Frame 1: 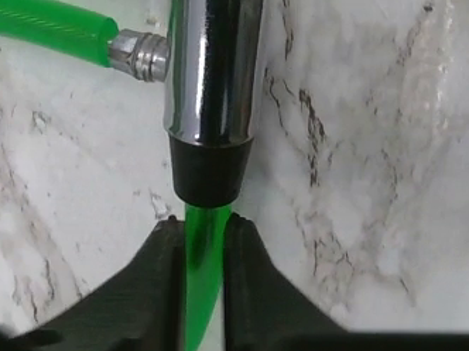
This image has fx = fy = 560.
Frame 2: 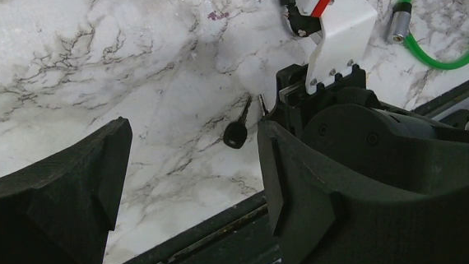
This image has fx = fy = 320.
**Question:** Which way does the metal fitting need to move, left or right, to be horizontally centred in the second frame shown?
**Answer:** left

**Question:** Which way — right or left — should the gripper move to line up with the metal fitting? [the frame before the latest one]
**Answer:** left

